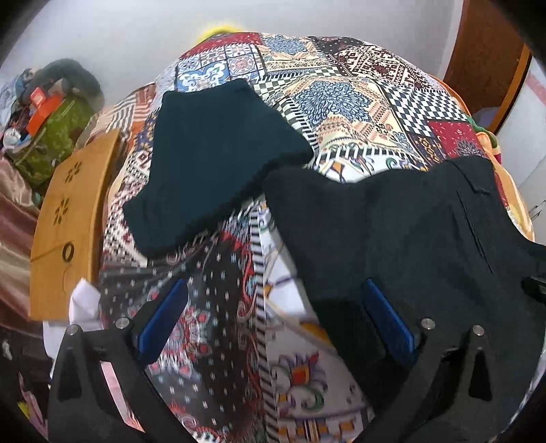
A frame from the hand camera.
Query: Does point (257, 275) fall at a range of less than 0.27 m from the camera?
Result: Yep
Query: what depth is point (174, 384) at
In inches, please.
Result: Approximately 6.3 in.
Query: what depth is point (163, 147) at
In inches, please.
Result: 11.5 in.
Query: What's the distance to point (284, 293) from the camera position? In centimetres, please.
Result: Somewhere near 14.5 cm.
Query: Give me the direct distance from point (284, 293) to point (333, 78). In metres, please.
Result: 0.353 m or so.
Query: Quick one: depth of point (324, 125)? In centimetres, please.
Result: Its depth is about 22.7 cm.
